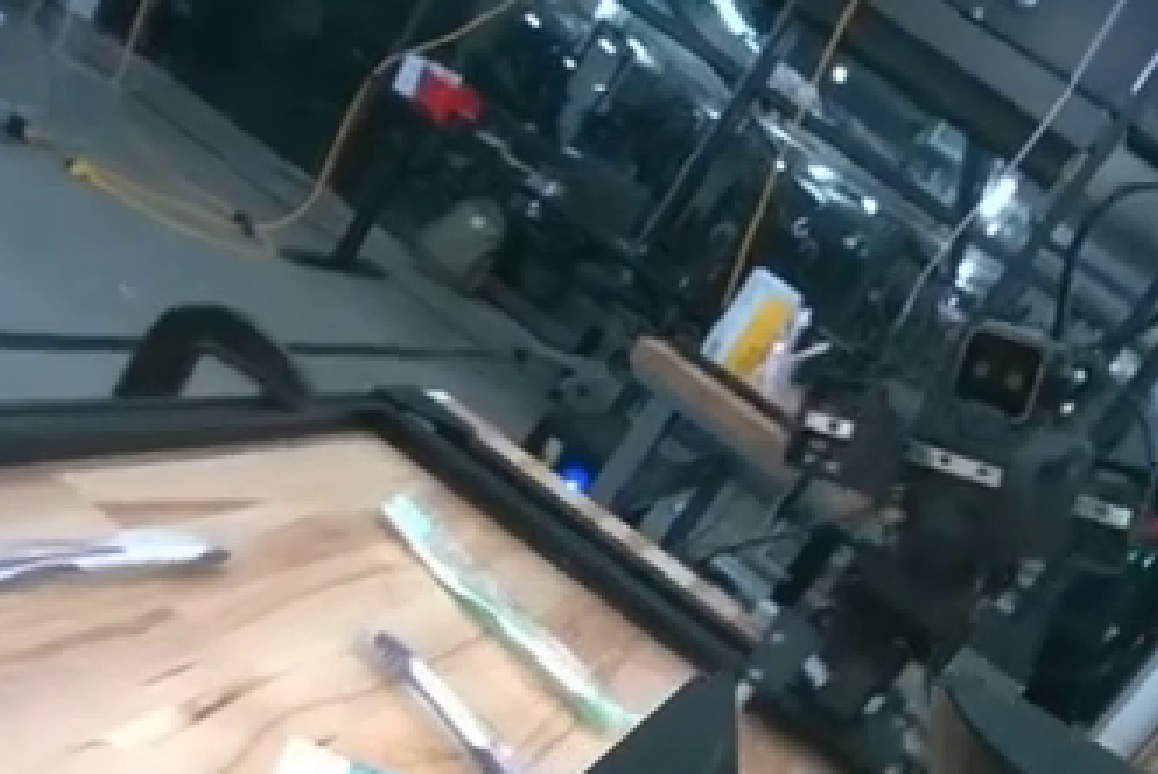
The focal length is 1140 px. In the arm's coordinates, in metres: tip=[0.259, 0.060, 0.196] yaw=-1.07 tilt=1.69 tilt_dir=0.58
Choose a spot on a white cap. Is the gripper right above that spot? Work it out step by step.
White cap: pixel (309, 772)
Spot straight below the gripper: below the picture
Offset right in the picture ≈ -0.062 m
Offset up in the picture ≈ 0.261 m
Picture right, in the arm's axes = (cos(yaw), sin(yaw)) = (cos(-1.07), sin(-1.07)) = (0.480, -0.877)
Picture up, in the arm's axes = (-sin(yaw), cos(yaw)) = (0.877, 0.480)
Move = offset right × picture right + offset up × picture up = -0.062 × (0.480, -0.877) + 0.261 × (0.877, 0.480) = (0.199, 0.180) m
Target = tip + move = (0.259, 0.060) + (0.199, 0.180) = (0.458, 0.240) m
Length of the move = √(0.199² + 0.180²) = 0.268 m
Lined up (within 0.02 m)? 0.268 ≥ 0.02, so no
